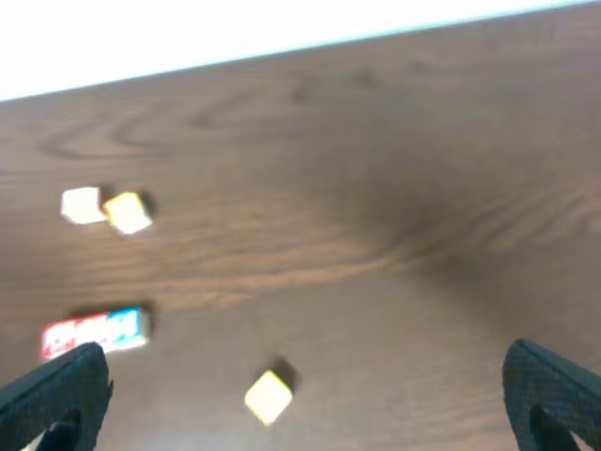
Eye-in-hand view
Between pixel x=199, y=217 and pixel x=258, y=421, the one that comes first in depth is pixel x=258, y=421.
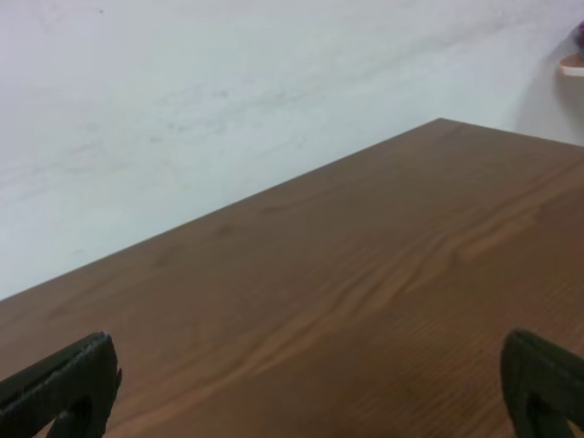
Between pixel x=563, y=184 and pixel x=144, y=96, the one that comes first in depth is pixel x=563, y=184.
